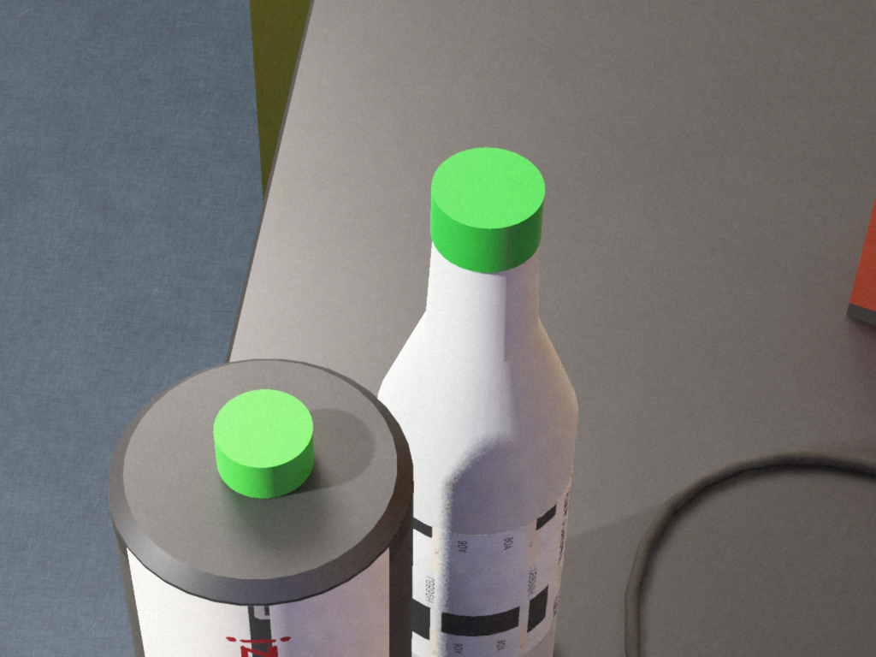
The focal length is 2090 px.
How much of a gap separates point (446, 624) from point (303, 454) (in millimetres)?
181

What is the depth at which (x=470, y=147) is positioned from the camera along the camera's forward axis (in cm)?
89.0

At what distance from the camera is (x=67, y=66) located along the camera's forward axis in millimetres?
2136

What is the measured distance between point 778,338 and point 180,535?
0.389 metres

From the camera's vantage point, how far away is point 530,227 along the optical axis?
1.796 ft

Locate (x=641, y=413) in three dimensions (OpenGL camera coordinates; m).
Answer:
(0.078, -0.032, -0.797)

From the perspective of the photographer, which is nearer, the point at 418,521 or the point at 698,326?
the point at 418,521

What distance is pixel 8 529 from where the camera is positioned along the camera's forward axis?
1.758m

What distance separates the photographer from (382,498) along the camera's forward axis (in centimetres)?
49.7

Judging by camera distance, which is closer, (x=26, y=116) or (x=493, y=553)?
(x=493, y=553)

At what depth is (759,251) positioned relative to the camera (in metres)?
0.853

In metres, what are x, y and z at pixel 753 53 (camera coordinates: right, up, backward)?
(0.141, 0.123, -0.932)

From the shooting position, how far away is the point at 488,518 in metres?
0.613

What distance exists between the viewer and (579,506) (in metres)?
0.767

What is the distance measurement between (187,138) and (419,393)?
151.0 centimetres

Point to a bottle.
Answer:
(485, 421)

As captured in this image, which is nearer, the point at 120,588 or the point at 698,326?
the point at 698,326

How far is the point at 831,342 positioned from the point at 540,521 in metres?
0.238
